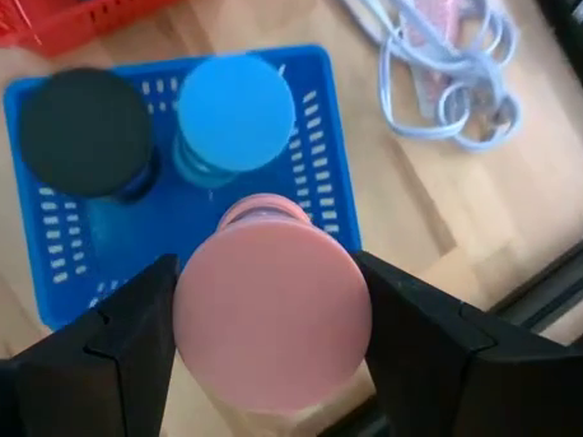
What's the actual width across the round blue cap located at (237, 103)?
4.3 cm
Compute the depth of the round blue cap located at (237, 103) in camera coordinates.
15.0 cm
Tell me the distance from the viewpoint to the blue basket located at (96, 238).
23.7 cm
